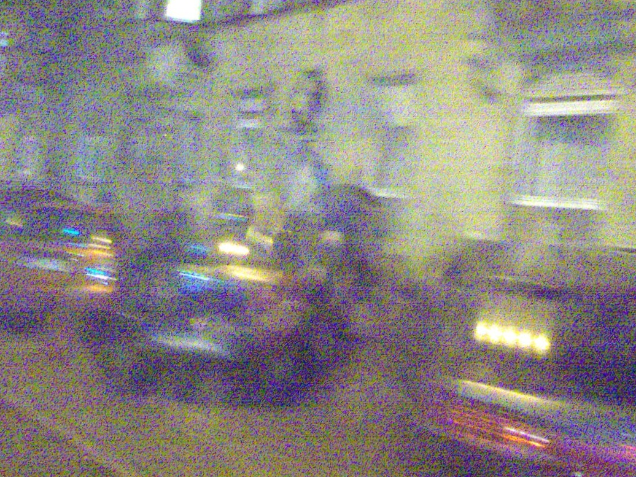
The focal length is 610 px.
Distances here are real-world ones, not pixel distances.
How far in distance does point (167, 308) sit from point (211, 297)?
385mm

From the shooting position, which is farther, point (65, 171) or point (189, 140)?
point (65, 171)

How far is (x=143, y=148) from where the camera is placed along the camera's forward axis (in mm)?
17397

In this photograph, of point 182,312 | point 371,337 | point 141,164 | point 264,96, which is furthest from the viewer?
point 141,164

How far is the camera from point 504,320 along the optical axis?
7.80 ft

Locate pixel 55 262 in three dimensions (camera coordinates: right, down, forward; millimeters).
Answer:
(-2770, 246, 6665)

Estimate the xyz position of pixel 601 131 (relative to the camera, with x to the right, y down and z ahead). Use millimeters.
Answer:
(4349, -1579, 8988)

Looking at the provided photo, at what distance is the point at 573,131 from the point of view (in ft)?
30.4

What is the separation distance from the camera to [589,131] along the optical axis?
9094 millimetres

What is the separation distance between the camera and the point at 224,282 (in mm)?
4693

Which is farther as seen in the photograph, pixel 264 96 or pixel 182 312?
pixel 264 96

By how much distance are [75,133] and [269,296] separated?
17.2m

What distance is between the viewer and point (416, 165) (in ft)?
33.9

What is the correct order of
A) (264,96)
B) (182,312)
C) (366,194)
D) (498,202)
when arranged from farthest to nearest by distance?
(264,96) → (366,194) → (498,202) → (182,312)

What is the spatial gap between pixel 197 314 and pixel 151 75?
11.7m

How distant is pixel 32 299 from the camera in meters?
6.56

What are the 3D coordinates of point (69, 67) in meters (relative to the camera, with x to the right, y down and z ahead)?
(-7.91, -5.28, 20.15)

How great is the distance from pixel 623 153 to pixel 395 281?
4176 mm

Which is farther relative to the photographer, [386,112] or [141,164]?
[141,164]

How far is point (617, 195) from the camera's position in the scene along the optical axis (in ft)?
26.1

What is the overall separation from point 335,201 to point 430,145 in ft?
7.11

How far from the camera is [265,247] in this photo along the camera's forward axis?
4850mm

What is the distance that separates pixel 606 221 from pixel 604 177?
3.67ft
